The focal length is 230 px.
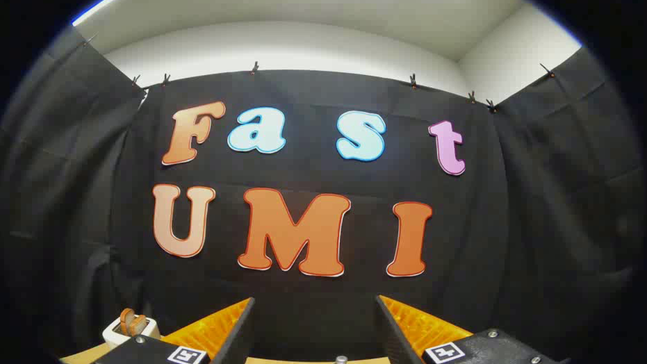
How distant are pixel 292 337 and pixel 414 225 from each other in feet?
2.138

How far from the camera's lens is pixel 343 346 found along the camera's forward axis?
0.619 meters

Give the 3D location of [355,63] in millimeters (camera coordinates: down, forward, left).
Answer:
(-979, 1411, -231)

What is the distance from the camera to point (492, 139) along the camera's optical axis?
962 millimetres

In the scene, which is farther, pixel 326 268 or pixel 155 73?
pixel 155 73

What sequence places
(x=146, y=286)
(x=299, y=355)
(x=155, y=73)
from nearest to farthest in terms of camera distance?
1. (x=299, y=355)
2. (x=146, y=286)
3. (x=155, y=73)

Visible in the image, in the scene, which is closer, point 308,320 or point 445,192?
point 308,320

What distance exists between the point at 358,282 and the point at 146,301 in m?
0.958

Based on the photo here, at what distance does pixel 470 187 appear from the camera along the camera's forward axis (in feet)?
2.771

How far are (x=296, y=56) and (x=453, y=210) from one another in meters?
1.475

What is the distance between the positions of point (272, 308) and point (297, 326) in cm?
11.8

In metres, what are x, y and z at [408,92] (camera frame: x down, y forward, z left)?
(-0.528, 1.007, -0.426)

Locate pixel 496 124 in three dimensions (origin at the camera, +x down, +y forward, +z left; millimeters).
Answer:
(-424, 1009, -1009)

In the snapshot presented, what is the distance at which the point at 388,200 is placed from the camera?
799 millimetres

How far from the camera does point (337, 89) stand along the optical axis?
38.48 inches

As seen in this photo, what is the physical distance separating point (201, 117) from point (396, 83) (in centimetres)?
96.0

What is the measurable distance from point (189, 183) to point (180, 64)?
1.336m

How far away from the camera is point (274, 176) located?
2.647 ft

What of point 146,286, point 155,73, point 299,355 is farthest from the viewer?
point 155,73

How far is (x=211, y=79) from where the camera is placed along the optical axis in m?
0.997

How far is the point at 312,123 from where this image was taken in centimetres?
89.6

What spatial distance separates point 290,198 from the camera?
2.564 feet
